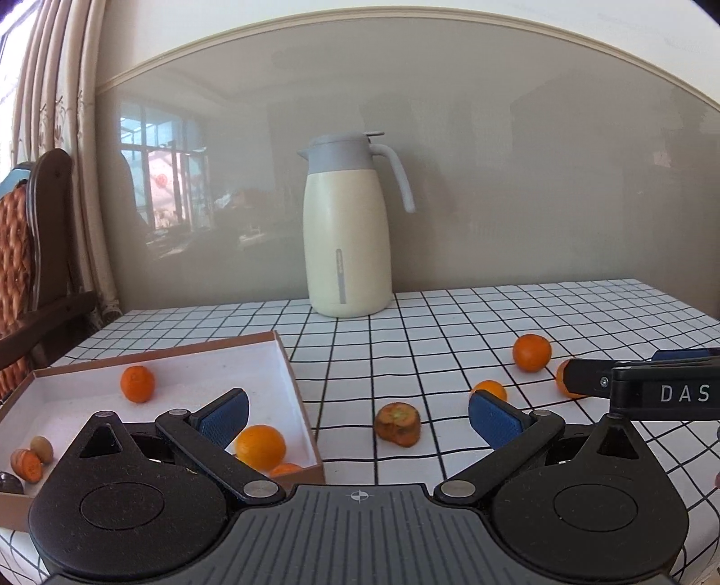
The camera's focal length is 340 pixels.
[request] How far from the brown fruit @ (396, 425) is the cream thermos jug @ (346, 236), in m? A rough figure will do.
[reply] 0.30
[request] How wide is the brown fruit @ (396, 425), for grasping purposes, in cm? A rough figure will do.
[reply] 4
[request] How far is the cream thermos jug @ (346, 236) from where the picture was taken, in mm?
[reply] 462
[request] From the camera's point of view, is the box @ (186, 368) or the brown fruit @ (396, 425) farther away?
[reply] box
